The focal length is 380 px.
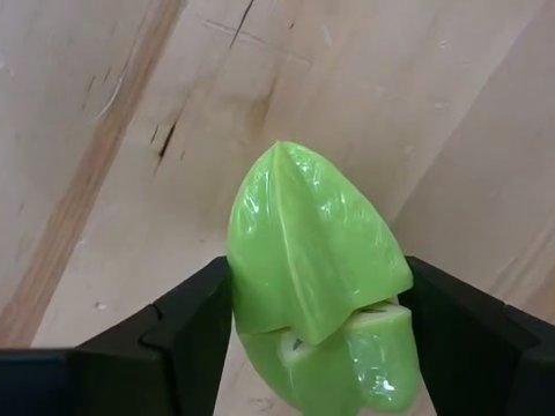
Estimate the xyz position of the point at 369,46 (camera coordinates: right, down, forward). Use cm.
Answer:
(2.6, -4.6, 10.5)

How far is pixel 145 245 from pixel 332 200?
6.4 cm

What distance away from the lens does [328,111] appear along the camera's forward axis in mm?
110

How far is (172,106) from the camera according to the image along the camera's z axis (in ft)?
0.357

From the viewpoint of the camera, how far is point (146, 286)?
12.6cm

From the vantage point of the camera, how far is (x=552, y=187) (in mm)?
119

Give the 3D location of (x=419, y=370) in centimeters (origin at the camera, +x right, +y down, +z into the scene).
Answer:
(3.5, 4.0, 9.1)

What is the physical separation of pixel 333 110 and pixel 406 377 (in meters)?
0.074

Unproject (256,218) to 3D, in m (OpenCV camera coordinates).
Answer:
(-0.005, 0.003, 0.096)

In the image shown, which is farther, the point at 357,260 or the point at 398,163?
the point at 398,163

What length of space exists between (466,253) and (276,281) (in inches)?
2.86

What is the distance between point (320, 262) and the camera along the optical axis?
0.296 ft

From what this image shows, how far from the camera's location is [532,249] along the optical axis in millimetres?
125

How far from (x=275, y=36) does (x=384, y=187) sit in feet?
0.182

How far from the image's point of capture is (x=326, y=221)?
0.093 m

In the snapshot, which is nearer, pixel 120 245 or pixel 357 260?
pixel 357 260

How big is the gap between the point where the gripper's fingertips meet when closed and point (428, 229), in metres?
0.041

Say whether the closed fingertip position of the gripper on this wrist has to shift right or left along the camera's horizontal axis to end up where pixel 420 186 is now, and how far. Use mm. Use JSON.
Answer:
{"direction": "right", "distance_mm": 32}

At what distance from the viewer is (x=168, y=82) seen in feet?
0.351

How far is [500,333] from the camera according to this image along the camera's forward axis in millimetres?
62

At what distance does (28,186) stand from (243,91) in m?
0.071

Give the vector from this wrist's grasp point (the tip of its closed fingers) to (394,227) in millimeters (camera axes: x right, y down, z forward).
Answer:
(25, -14, 13)

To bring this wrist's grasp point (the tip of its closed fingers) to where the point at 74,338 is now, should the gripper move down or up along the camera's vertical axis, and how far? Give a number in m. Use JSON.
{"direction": "down", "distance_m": 0.025}

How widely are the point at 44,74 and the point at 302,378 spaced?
0.351ft
